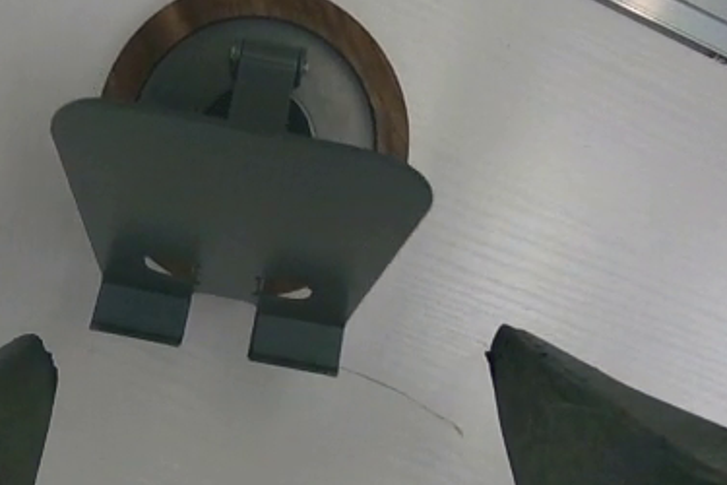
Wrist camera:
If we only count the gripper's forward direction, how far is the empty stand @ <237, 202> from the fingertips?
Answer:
19mm
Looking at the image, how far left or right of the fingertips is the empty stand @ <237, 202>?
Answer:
left: 7mm
